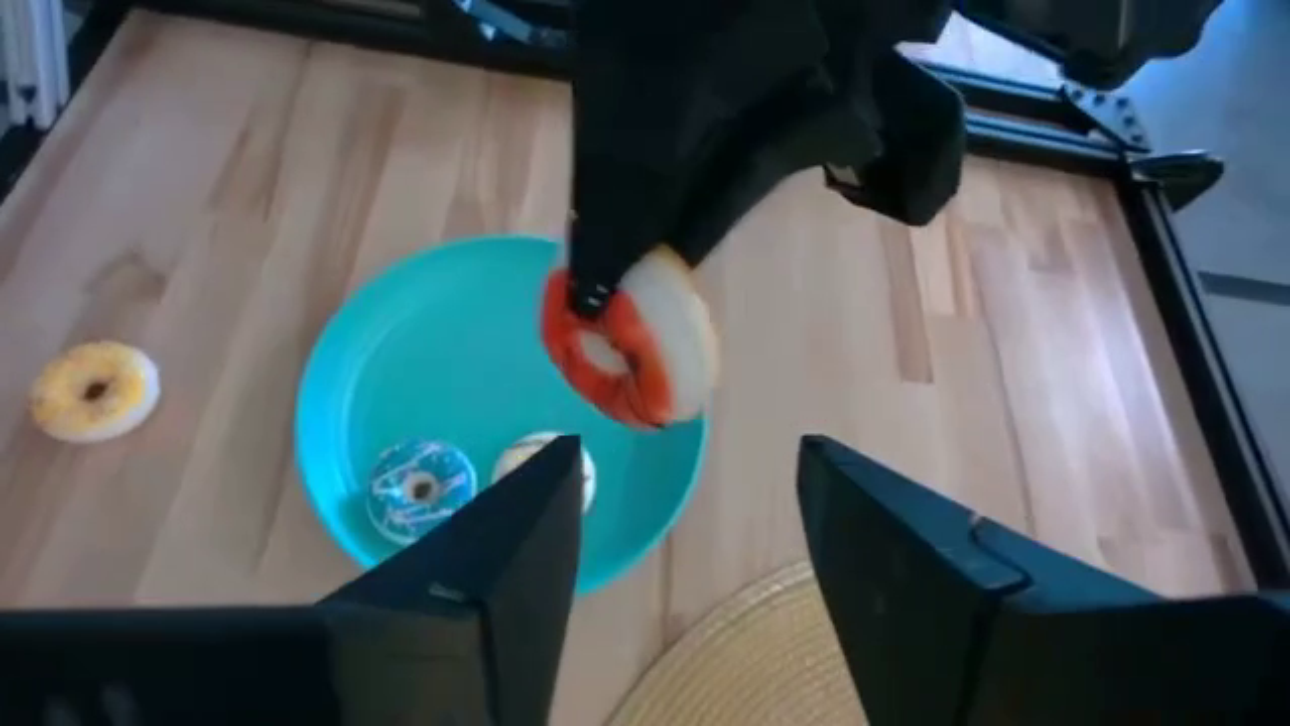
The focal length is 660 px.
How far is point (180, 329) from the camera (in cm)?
33.6
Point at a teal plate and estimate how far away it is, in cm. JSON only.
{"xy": [428, 370], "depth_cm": 34.3}
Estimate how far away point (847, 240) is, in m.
0.438
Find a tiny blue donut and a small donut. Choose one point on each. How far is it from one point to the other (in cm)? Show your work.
Tiny blue donut: at (424, 485), depth: about 30.5 cm
Small donut: at (95, 390), depth: about 30.2 cm
Difference across the image: about 15.9 cm
Depth difference = 30.5 - 30.2 = 0.3 cm
Straight-line distance = sqrt(difference across the image^2 + depth difference^2) = sqrt(15.9^2 + 0.3^2) = 15.9 cm
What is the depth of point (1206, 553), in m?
0.377
